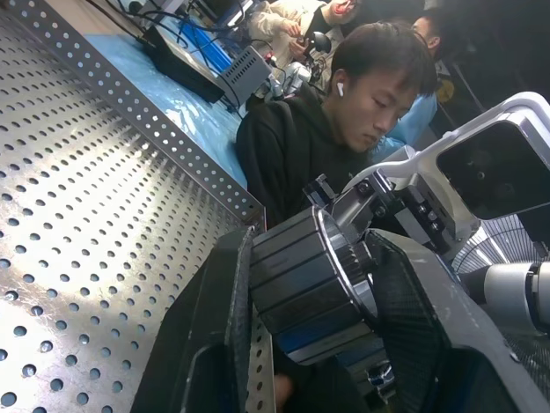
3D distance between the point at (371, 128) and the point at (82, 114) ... 57.0 cm
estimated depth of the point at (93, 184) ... 30.1 cm
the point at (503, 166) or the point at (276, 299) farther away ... the point at (503, 166)
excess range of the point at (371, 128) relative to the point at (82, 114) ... 38.3 cm
